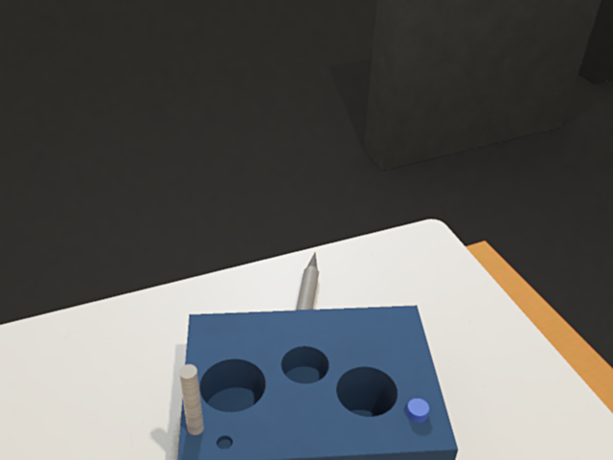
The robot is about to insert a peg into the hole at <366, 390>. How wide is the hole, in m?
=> 0.05 meters
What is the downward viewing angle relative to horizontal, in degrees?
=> 39 degrees
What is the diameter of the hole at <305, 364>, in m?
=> 0.04 meters
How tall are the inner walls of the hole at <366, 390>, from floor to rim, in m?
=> 0.06 meters
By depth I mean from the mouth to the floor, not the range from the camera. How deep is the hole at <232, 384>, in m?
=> 0.04 meters
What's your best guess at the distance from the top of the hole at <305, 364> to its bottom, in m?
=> 0.03 meters
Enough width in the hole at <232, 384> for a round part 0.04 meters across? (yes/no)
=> yes
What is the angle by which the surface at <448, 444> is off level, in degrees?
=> 1 degree
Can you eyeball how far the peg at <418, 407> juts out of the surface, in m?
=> 0.01 meters
